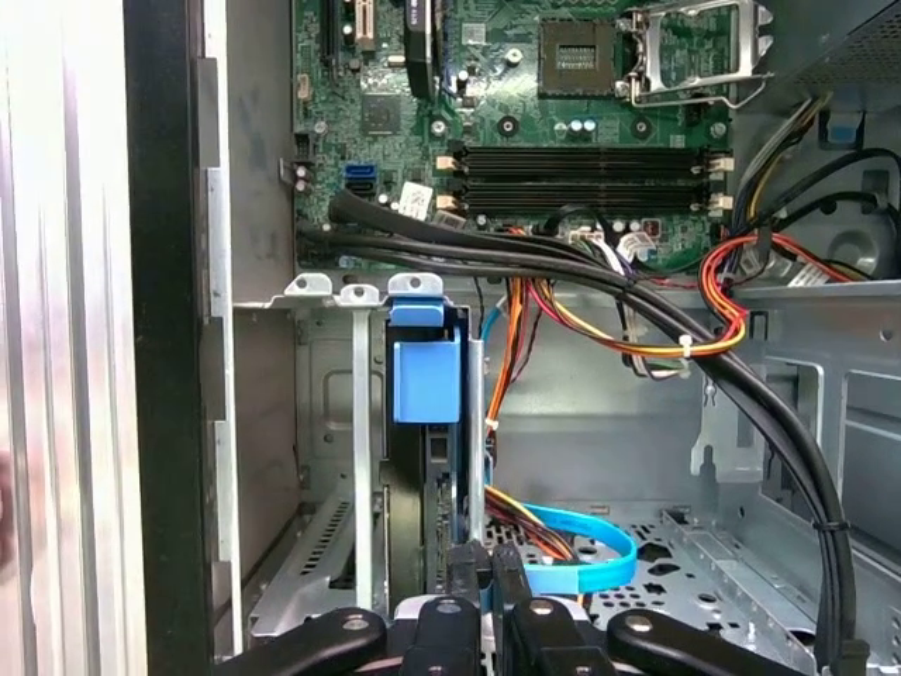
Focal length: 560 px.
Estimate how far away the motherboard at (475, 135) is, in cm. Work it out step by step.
True size ≈ 24.2 cm
Edges: (294, 135), (728, 135)
Apparent size = 728 − 294 = 434 px
Depth = focal length × true size / apparent size = 560 × 24.2 / 434 = 31.2 cm
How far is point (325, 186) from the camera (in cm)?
31.4
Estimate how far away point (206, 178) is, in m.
0.165
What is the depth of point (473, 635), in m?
0.099
